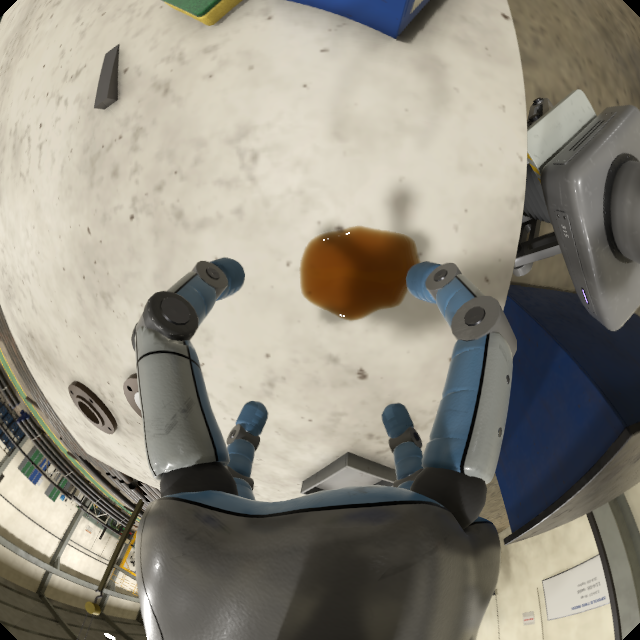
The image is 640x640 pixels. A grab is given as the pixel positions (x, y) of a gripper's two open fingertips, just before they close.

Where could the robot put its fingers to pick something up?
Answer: [[94, 90], [126, 72]]

